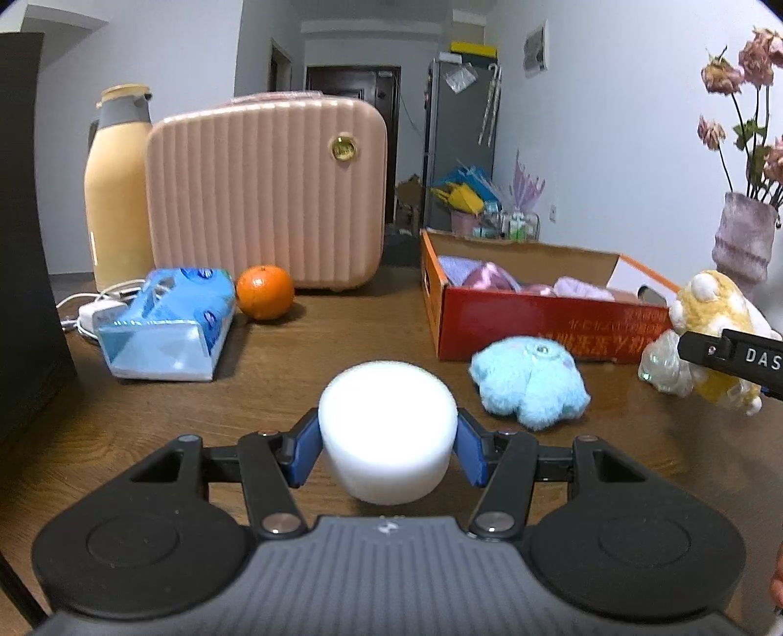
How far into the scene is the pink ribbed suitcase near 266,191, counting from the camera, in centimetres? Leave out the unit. 37.5
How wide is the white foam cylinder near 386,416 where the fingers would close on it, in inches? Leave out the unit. 2.0
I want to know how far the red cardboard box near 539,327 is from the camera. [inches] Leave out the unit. 11.8
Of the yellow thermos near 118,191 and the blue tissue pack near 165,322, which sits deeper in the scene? yellow thermos
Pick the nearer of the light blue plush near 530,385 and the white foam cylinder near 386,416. white foam cylinder
